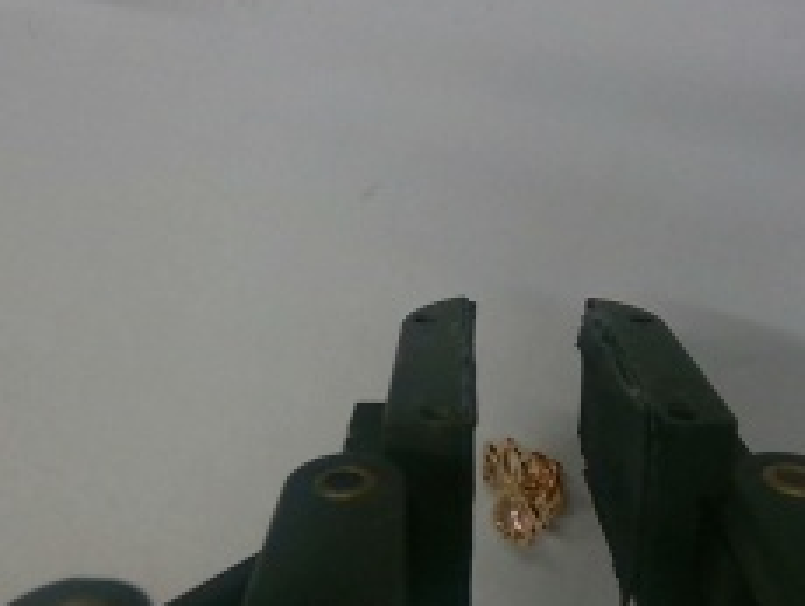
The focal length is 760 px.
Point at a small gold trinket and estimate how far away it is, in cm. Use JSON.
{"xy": [526, 488], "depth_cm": 12.6}
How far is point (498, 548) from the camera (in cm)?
12.9
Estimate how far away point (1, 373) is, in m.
0.18
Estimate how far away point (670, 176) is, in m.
0.14
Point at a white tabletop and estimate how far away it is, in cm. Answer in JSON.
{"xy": [75, 250], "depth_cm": 18.0}
